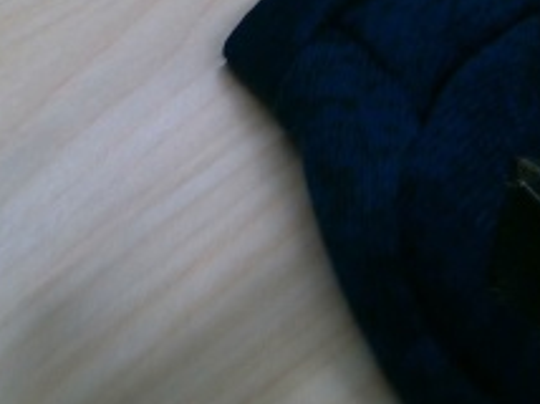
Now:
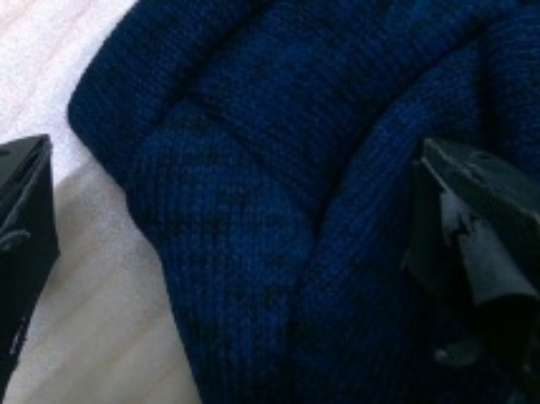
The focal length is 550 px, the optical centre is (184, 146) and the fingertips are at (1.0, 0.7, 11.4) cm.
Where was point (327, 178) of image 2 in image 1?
[430, 90]
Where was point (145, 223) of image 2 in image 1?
[293, 110]
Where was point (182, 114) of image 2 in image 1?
[331, 34]
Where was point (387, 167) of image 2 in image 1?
[473, 94]
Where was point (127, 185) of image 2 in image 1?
[280, 86]
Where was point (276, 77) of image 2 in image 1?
[398, 14]
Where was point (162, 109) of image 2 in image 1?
[316, 31]
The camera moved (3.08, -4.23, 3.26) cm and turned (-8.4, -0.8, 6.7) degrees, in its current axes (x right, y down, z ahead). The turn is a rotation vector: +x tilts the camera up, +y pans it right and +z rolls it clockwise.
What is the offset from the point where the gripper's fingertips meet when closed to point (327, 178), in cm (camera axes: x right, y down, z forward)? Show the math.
In image 1: (430, 90)
Lens distortion: small
With the camera's turn undone = (430, 90) rotated by (8.4, 0.8, -6.7) degrees = (434, -24)
Disparity in y = -24 - 178 = -202 px
Pixels from centre = -24 - 146 = -170 px
Depth = (focal length × move down - pixels from centre × move ahead) / disparity = (550 × (-4.23) - (-170) × 3.26) / (-202) = (-2326.5 - (-554.2)) / (-202) = -1772.3 / (-202) = 8.8 cm
Right of the camera = (x - centre x) × depth / focal length = (327 - 184) × 8.8 / 550 = 2.3 cm
Down from the camera = (y - centre y) × depth / focal length = (178 - 146) × 8.8 / 550 = 0.5 cm
From the fingertips = (right, down, depth) - fingertips = (2.3, 0.5, 8.8) - (1.0, 0.7, 11.4) = (1.3, -0.2, -2.6) cm
Between the fingers? yes
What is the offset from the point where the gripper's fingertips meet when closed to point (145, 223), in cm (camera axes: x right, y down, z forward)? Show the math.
In image 1: (293, 110)
Lens distortion: small
With the camera's turn undone = (293, 110) rotated by (8.4, 0.8, -6.7) degrees = (294, 14)
Disparity in y = 14 - 223 = -209 px
Pixels from centre = 14 - 146 = -132 px
Depth = (focal length × move down - pixels from centre × move ahead) / disparity = (550 × (-4.23) - (-132) × 3.26) / (-209) = (-2326.5 - (-430.32)) / (-209) = -1896.18 / (-209) = 9.1 cm
Right of the camera = (x - centre x) × depth / focal length = (145 - 184) × 9.1 / 550 = -0.6 cm
Down from the camera = (y - centre y) × depth / focal length = (223 - 146) × 9.1 / 550 = 1.3 cm
From the fingertips = (right, down, depth) - fingertips = (-0.6, 1.3, 9.1) - (1.0, 0.7, 11.4) = (-1.6, 0.6, -2.3) cm
Between the fingers? yes
